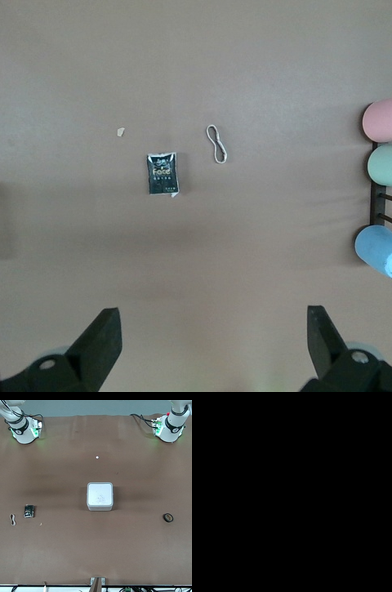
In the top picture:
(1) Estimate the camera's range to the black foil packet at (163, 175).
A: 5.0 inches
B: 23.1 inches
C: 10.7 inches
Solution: B
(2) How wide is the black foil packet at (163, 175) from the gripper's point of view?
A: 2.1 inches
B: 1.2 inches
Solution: A
